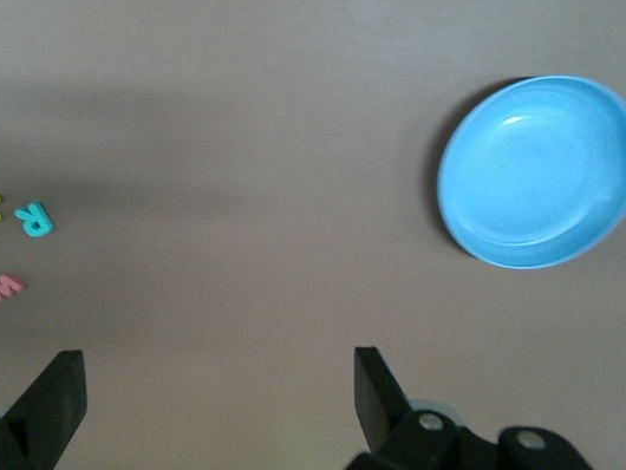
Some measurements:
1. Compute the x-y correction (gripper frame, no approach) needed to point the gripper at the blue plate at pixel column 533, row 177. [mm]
Right by 305 mm; up by 36 mm
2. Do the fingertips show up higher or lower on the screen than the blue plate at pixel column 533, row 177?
Lower
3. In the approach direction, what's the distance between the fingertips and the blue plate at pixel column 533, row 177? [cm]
Approx. 30.6 cm
